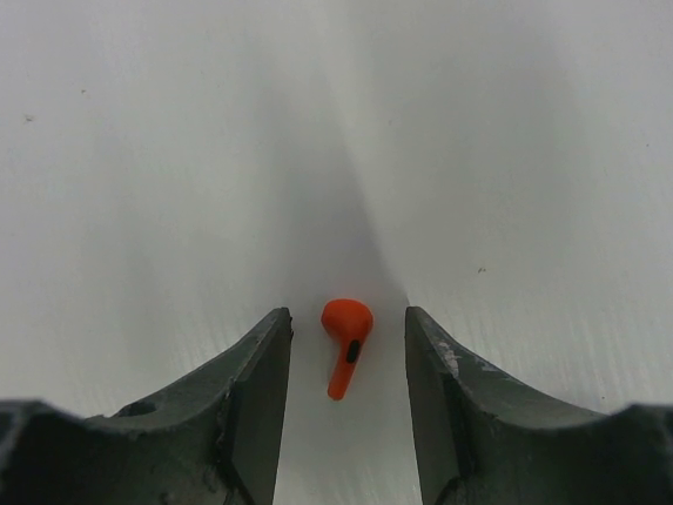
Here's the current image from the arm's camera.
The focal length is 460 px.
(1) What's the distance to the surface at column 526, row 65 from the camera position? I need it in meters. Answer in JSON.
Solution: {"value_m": 0.149}
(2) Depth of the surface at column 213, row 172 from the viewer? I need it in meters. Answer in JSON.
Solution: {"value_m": 0.150}
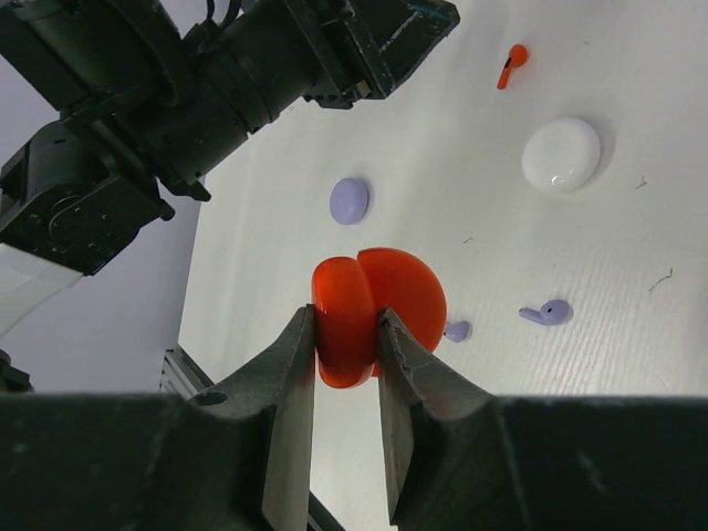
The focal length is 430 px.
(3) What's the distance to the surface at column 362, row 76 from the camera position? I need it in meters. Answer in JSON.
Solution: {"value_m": 0.253}
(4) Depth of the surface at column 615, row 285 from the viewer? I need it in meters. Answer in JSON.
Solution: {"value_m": 0.262}
